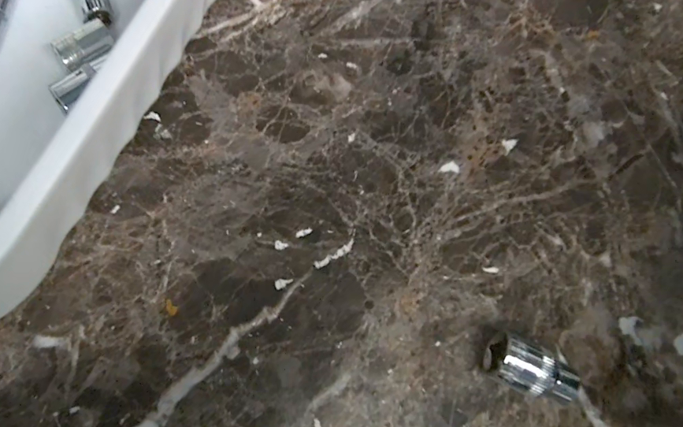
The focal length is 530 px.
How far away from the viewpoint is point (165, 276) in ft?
0.572

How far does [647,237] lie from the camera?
0.748 ft

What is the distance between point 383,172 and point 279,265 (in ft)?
0.175

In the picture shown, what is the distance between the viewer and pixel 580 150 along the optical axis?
233mm

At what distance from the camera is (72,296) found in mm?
165

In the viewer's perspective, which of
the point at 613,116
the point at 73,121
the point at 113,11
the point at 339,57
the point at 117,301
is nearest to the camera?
the point at 73,121

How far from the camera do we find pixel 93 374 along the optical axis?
159mm

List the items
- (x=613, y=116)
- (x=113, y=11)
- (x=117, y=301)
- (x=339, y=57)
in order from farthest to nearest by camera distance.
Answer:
(x=613, y=116) > (x=339, y=57) > (x=113, y=11) > (x=117, y=301)

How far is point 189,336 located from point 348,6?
0.140m

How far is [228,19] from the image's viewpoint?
0.210 m

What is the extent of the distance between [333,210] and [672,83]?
0.557 feet

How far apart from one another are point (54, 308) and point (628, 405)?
205 millimetres

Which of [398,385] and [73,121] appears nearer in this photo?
[73,121]

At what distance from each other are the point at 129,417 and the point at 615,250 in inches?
7.55

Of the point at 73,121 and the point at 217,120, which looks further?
the point at 217,120

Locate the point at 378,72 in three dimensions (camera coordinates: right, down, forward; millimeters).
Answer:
(13, -53, 220)

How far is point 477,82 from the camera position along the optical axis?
0.230m

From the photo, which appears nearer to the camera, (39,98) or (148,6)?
(148,6)

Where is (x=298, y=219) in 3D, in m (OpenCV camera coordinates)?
(-0.017, 0.002, 0.193)

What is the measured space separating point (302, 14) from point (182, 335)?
129 millimetres

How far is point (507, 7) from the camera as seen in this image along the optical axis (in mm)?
247

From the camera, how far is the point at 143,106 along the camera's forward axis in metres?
0.173

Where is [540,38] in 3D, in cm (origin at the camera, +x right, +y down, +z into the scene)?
(8.5, -7.1, 24.6)
